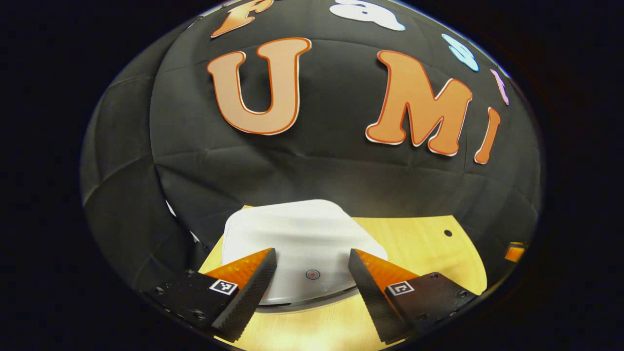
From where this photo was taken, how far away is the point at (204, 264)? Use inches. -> 14.2 in
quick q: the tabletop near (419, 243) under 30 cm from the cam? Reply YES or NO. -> NO
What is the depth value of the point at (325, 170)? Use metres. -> 0.481 m
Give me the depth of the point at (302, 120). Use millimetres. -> 374 mm
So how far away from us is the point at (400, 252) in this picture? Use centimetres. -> 47.5 cm
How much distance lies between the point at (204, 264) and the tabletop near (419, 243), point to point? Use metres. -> 0.834 m
